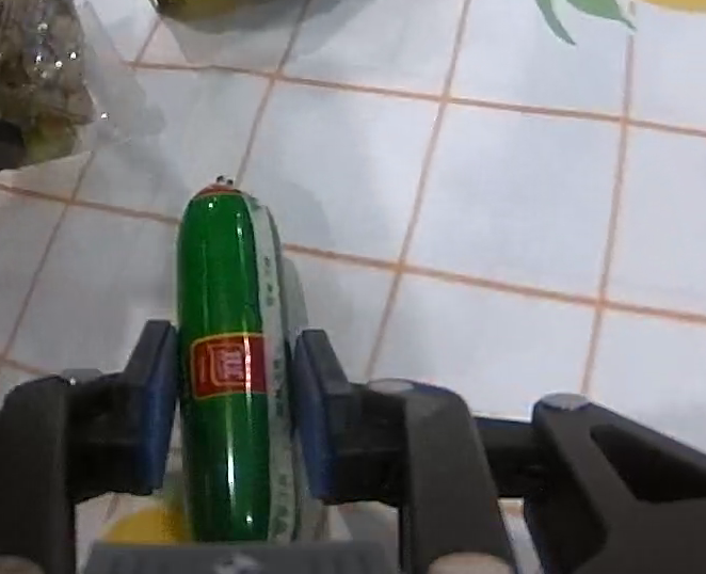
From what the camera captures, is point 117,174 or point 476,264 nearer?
point 476,264

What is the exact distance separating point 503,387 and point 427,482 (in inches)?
3.87

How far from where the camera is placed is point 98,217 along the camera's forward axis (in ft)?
0.689

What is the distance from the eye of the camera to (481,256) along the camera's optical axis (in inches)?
7.32

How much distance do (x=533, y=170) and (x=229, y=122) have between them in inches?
3.28

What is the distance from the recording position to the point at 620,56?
199 mm

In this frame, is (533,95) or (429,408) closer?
(429,408)

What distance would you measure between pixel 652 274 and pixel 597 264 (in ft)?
0.043

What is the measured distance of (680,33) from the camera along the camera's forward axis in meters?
0.198

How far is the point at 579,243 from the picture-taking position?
182 mm

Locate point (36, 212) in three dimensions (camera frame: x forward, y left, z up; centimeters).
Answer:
(21.4, 9.0, 2.0)

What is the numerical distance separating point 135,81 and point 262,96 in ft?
0.138

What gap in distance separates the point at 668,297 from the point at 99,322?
0.138 m

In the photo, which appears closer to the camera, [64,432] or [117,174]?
[64,432]

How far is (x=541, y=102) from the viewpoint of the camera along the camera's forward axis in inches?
7.82

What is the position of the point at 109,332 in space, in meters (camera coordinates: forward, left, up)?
(0.195, 0.061, -0.012)

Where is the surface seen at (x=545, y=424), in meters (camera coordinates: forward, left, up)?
(0.091, -0.023, -0.016)

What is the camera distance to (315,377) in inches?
4.64

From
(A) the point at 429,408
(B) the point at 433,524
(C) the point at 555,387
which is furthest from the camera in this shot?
(C) the point at 555,387

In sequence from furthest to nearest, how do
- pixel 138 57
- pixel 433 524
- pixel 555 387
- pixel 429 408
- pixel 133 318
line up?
pixel 138 57 > pixel 133 318 > pixel 555 387 > pixel 429 408 > pixel 433 524

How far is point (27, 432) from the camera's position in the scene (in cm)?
8.2

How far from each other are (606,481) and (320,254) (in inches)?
4.95

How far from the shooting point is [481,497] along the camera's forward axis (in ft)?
0.248
